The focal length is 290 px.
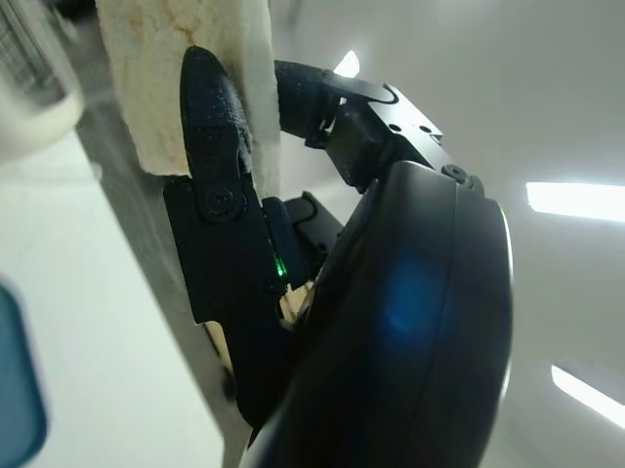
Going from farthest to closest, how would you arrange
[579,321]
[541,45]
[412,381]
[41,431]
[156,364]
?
[579,321] > [541,45] > [156,364] > [41,431] > [412,381]

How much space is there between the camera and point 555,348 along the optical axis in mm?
1990

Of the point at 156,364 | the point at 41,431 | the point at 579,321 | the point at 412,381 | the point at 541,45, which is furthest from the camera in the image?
the point at 579,321

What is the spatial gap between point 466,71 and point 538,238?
3.841 feet

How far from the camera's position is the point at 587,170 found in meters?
1.536

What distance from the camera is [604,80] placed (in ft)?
4.461

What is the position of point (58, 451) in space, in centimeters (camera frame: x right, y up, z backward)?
(-22.5, -20.6, -26.0)

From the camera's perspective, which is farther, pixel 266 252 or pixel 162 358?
pixel 162 358

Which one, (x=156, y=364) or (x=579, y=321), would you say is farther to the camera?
(x=579, y=321)

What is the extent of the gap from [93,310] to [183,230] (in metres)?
0.376

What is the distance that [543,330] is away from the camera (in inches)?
79.35

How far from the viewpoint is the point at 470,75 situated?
1.871 metres

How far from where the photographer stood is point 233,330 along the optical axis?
0.069m

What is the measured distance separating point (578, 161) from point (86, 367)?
7.194ft

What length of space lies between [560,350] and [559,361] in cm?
8.9

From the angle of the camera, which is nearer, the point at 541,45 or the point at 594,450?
the point at 541,45

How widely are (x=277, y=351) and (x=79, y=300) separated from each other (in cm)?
37.3

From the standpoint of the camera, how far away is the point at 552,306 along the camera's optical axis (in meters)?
1.924

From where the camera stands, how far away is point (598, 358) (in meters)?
1.788

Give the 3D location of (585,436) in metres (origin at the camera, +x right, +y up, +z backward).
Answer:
(2.034, -1.490, -1.990)

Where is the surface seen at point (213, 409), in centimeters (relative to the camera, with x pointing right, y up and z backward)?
(-19.1, -39.1, -63.4)

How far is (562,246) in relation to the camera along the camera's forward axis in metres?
1.764

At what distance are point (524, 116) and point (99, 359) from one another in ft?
7.236
